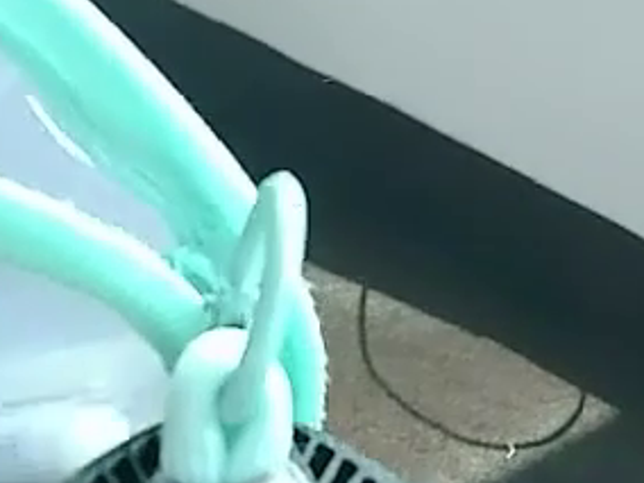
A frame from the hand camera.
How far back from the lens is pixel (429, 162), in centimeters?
Close to 53.2 cm.
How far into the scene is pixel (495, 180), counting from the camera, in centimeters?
Its depth is about 53.4 cm.
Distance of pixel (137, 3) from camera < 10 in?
No.
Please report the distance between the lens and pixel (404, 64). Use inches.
Close to 19.4 in.
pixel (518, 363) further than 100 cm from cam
No.
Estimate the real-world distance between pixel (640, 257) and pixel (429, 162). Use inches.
Straight line: 4.5 in.
